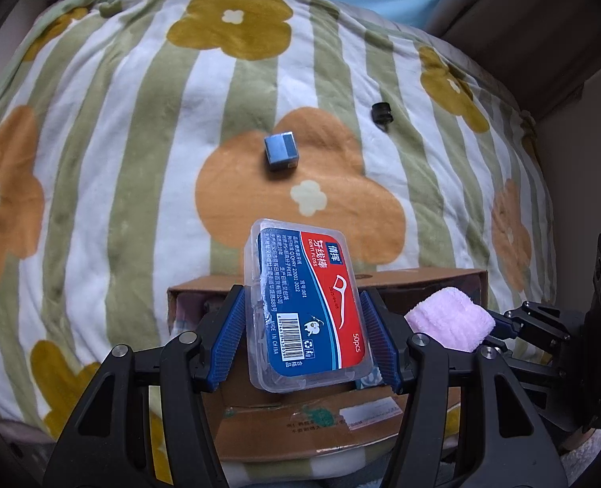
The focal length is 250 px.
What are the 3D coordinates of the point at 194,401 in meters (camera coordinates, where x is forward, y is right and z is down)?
(0.051, -0.029, 0.043)

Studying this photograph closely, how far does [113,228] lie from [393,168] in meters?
0.431

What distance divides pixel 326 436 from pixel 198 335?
0.717 ft

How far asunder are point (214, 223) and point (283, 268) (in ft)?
0.676

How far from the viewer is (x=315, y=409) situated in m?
0.245

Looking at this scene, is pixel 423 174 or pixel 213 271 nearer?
pixel 213 271

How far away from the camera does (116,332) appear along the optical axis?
0.223 metres

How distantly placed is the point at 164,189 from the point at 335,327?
0.917 feet

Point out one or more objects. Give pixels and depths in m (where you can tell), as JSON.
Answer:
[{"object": "pink cloth roll", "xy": [450, 323], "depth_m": 0.140}, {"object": "small blue cube", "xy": [281, 151], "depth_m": 0.302}, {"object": "open cardboard box", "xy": [289, 424], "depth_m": 0.221}, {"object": "small black cap", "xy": [381, 112], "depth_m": 0.378}, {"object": "clear dental floss box", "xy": [307, 309]}]

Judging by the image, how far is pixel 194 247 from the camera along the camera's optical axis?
27.3 centimetres

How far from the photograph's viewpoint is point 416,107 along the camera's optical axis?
0.419 metres

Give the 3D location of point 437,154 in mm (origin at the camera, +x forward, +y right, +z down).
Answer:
(409, 274, -176)

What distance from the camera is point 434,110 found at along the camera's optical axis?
42.7 centimetres

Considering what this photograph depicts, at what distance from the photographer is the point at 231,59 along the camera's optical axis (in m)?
0.318

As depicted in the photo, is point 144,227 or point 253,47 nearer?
point 144,227

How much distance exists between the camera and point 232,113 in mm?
312

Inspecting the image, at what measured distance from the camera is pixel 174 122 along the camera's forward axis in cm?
28.4
